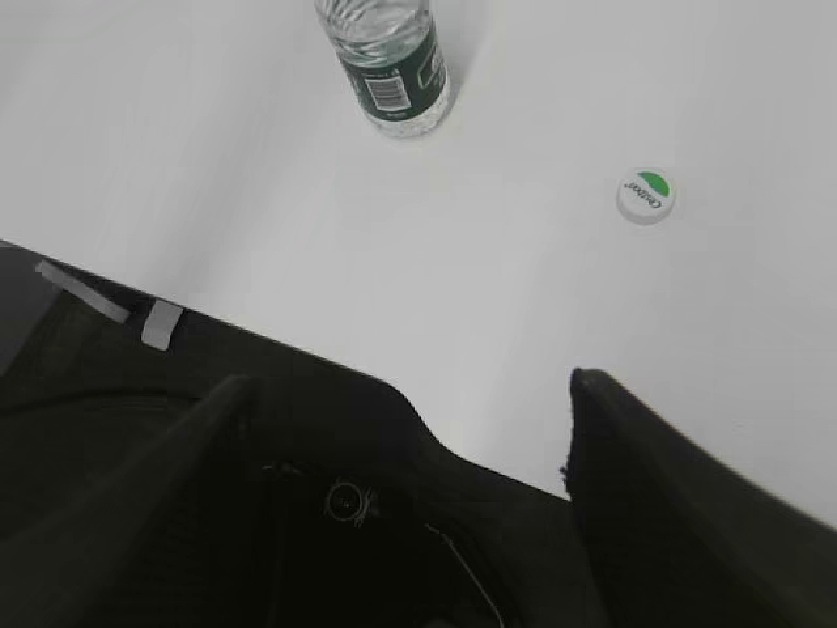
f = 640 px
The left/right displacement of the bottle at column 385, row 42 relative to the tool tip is 0.010 meters left.
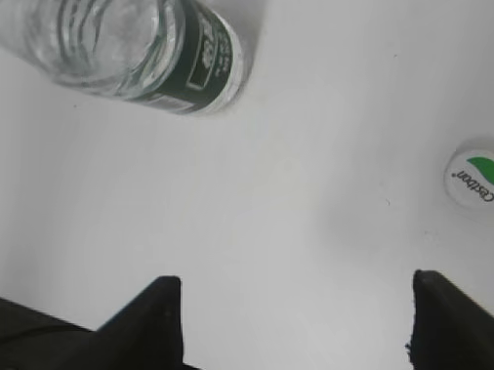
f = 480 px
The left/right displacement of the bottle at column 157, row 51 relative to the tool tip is 0.052 meters left.
